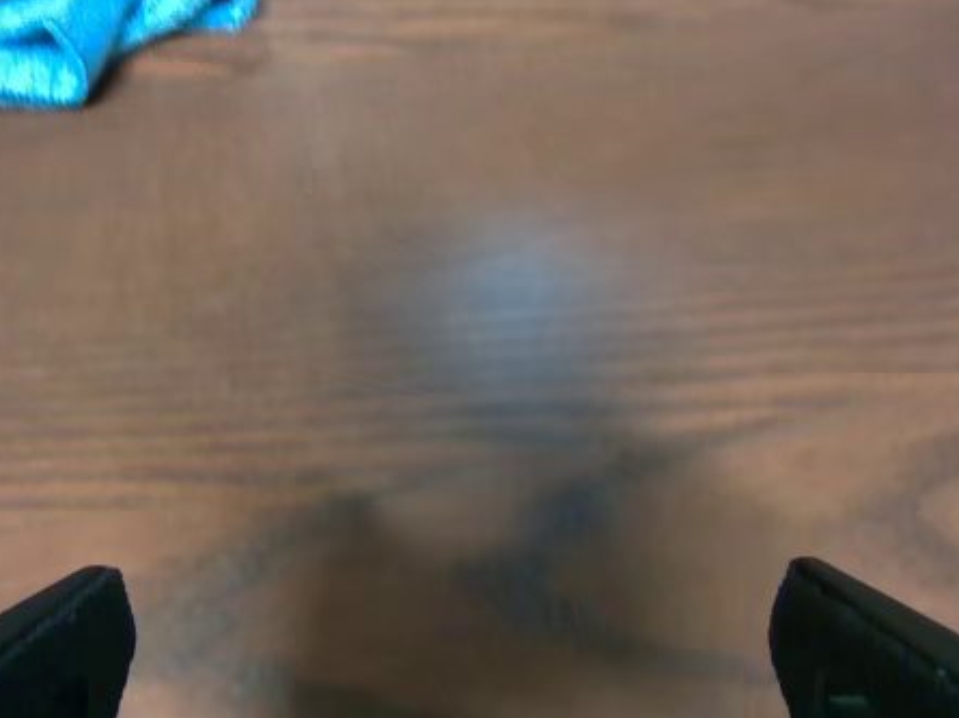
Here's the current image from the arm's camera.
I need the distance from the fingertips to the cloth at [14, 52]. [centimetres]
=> 26.7 cm.
